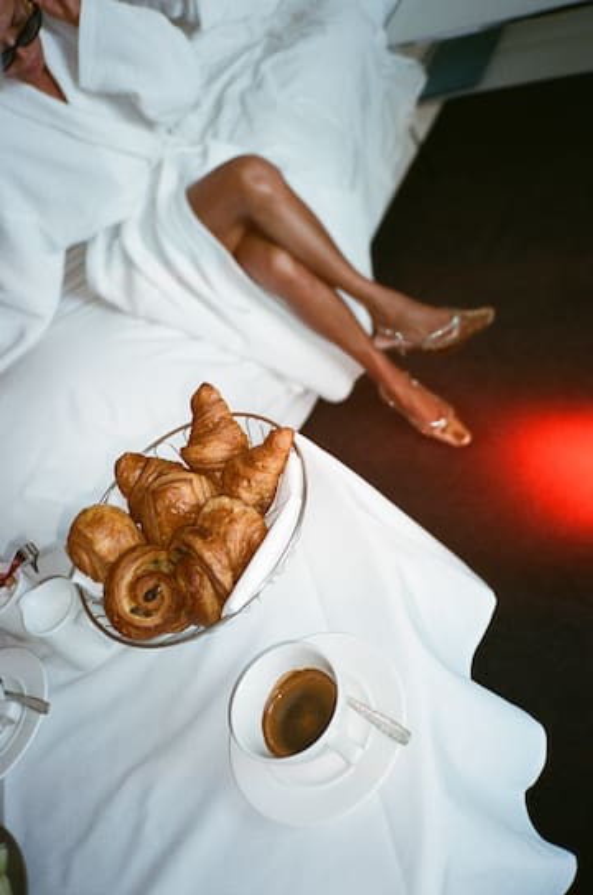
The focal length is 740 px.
Tell me whether the clear high-heeled sandal at <440, 334> is closer to the camera than the coffee saucer at <330, 769>. (Y/N)

N

Where along the depth axis is the basket of pastries at <188, 525>, counting from the camera?

610 millimeters

From this vantage point, how far off is the espresso cup at <292, 708>?

578 millimeters

